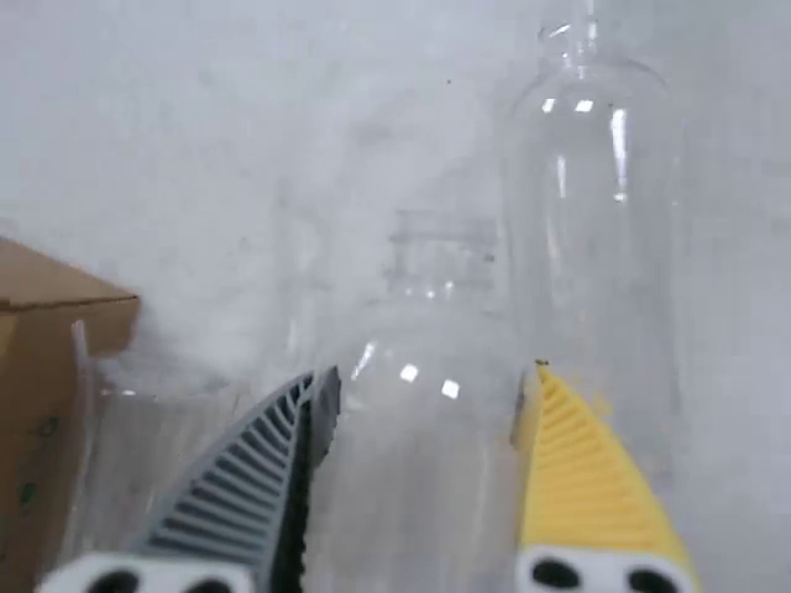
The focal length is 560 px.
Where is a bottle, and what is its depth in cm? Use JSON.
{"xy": [588, 159], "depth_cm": 16.5}
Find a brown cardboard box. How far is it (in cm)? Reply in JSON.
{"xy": [45, 295], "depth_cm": 15.4}
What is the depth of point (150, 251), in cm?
19.0
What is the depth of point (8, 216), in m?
0.196
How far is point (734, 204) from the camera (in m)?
0.161
